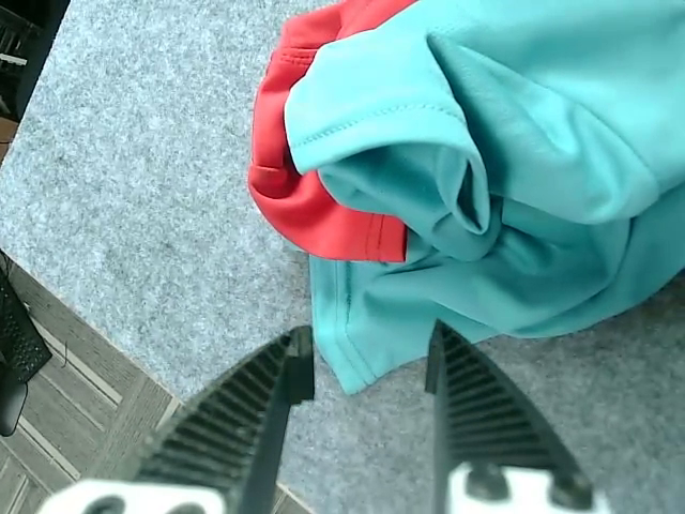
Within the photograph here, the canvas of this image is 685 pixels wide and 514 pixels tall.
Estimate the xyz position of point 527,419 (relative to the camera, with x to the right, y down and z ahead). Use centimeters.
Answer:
(3.4, 3.0, 8.9)

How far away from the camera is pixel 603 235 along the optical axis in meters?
0.193

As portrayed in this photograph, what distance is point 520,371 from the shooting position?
23.4 centimetres

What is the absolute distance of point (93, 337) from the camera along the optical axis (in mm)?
1219

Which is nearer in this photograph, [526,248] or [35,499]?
[526,248]

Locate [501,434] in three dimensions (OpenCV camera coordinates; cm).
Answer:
(2.8, 3.1, 8.6)

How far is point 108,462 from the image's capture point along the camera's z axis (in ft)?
3.921

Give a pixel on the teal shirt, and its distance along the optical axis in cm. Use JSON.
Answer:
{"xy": [515, 161], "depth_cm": 15.5}

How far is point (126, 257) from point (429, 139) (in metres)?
0.247

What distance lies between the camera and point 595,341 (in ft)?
0.730

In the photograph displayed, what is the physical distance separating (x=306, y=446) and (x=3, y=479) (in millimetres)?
1470

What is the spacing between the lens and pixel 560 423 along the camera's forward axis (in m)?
0.226

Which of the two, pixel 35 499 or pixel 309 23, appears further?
pixel 35 499

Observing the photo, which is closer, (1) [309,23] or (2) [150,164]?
(1) [309,23]

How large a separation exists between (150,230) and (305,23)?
16.4 cm

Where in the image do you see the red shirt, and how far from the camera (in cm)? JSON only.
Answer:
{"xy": [309, 203], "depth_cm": 22.6}

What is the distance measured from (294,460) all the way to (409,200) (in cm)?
16.9

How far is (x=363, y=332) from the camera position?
242mm

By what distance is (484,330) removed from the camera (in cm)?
22.7
